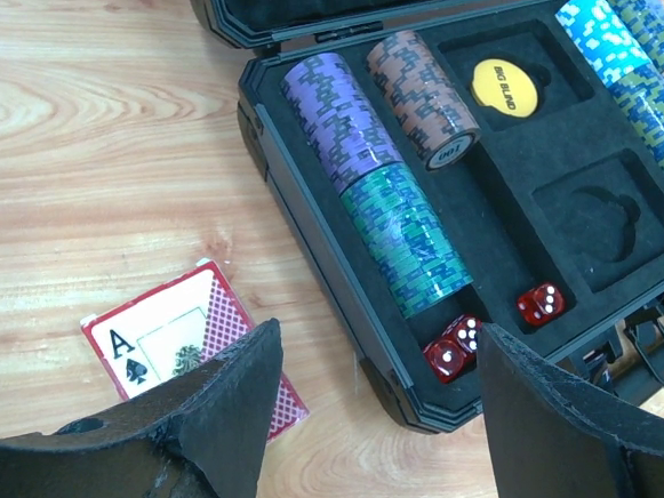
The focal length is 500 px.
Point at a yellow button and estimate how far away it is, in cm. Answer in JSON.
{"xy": [504, 88], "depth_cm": 32.2}
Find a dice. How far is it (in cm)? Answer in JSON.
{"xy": [541, 304], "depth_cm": 26.0}
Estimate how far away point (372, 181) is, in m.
0.233
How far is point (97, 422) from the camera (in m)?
0.075
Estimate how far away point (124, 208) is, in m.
0.260
